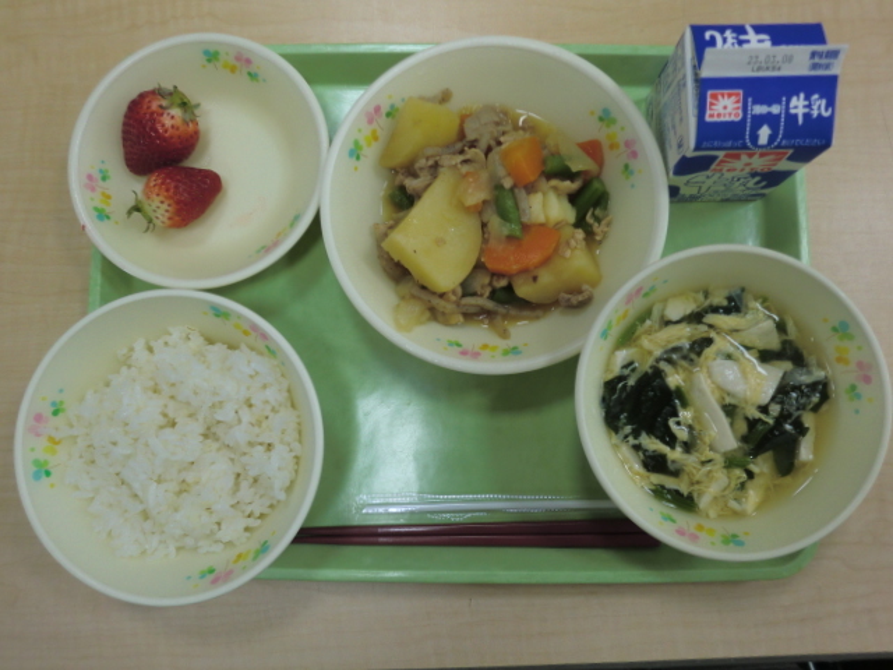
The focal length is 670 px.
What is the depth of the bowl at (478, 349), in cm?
33.2
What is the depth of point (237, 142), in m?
0.326
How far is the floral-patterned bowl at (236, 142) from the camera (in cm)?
34.7
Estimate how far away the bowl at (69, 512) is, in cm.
32.5
